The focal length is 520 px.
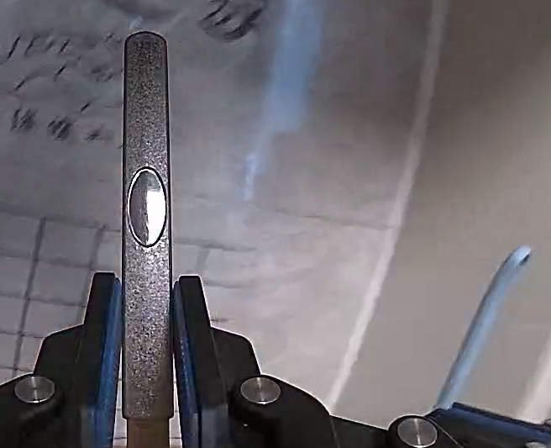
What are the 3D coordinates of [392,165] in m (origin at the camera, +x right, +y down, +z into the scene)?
(0.108, -0.050, 0.462)

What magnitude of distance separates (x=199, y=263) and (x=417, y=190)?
21.1 cm

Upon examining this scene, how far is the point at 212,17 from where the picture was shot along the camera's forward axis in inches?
13.42

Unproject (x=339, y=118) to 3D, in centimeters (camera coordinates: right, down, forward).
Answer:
(5.4, -8.5, 41.7)

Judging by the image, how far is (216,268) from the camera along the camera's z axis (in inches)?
15.67

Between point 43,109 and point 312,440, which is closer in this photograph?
point 312,440

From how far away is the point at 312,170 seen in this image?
41.7 cm

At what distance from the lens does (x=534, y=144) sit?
14.18 inches

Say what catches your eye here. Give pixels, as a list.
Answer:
- metal spoon [146,190]
- blue spoon [482,324]

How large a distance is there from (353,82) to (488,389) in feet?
0.882

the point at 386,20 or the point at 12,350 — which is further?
the point at 386,20

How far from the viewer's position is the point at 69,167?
12.60 inches

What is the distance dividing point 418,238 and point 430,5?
212 mm

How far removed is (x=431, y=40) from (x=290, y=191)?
20.0 centimetres

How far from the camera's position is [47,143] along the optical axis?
30.8cm

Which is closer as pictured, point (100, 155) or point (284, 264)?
point (100, 155)

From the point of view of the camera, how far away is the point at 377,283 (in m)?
0.489

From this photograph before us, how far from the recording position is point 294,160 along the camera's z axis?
40.6 cm
